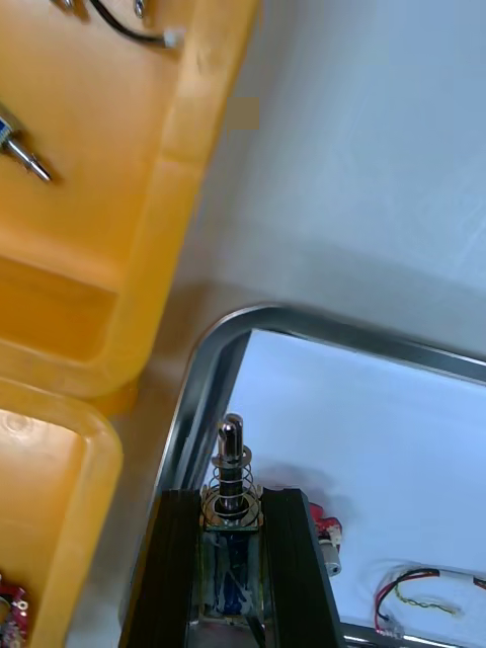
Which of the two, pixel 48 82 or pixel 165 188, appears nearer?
pixel 165 188

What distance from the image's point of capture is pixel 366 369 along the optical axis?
8.58 inches

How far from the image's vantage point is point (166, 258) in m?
0.132

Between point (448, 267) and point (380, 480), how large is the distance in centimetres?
13.4

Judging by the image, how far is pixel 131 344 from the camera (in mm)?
142

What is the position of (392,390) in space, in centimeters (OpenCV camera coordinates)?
(8.9, 4.3, 22.3)

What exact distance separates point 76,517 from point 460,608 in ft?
0.941

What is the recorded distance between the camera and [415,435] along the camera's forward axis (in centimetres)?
23.3

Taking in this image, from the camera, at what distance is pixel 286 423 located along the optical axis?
9.03 inches

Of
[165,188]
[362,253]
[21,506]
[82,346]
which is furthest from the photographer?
[21,506]

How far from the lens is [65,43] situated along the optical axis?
0.166 meters

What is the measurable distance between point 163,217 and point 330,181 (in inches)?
3.82

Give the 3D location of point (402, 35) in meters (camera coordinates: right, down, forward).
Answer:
(0.072, -0.119, 0.168)

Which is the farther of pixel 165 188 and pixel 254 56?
pixel 254 56

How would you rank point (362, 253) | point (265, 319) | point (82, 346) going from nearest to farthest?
point (82, 346), point (265, 319), point (362, 253)

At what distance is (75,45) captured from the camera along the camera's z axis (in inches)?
6.53

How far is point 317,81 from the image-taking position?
0.572 ft

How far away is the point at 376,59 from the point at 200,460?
22.4 centimetres

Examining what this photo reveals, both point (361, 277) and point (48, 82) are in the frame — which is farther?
point (361, 277)

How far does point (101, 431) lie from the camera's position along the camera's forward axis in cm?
15.5

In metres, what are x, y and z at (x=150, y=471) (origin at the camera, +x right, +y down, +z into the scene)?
(-0.051, 0.097, 0.244)

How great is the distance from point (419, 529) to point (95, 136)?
0.980 ft

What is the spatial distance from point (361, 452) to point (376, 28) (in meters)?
0.216
